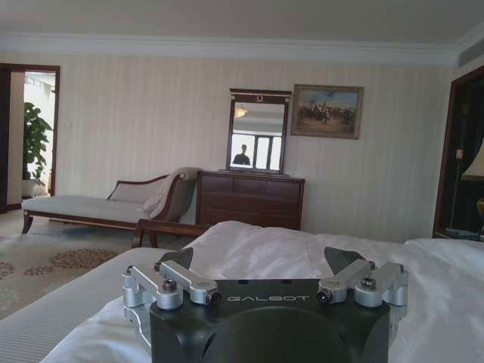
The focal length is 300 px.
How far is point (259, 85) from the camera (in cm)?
357.2
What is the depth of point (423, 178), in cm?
339.1
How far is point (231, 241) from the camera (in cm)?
133.3
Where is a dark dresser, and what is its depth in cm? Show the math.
Position in the image: (258, 200)
Endpoints: (197, 196), (301, 202)
Size in the image = sqrt((301 - 197)^2 + (202 - 196)^2) = 104 px
True size: about 111.6 cm
Distance from the camera = focal length * true size / size in the image = 300 * 111.6 / 104 = 321.9 cm
